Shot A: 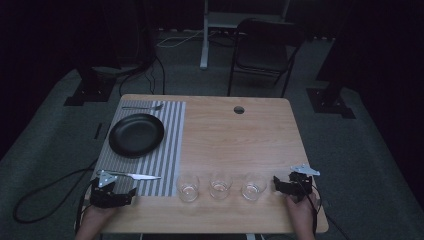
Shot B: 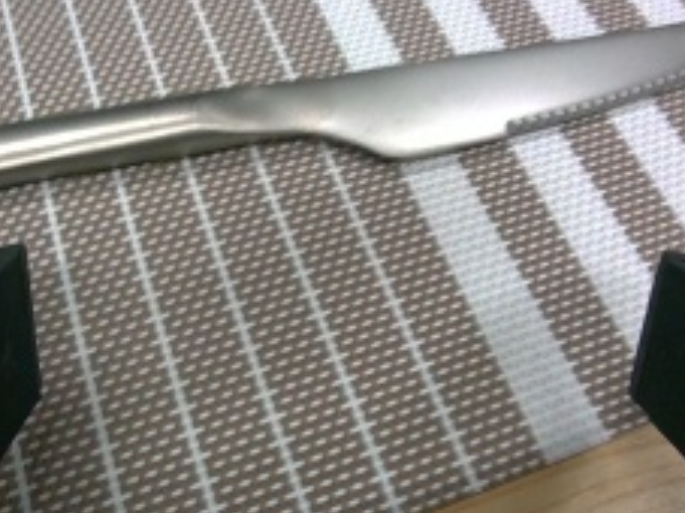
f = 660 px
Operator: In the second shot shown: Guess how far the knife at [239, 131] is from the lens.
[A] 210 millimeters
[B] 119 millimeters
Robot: B
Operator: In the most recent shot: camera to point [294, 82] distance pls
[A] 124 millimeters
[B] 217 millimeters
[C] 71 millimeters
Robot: A
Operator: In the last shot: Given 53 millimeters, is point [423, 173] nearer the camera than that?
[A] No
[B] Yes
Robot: A
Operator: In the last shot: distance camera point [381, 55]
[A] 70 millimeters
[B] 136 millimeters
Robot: B
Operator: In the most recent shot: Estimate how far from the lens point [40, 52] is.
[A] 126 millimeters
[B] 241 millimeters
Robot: A
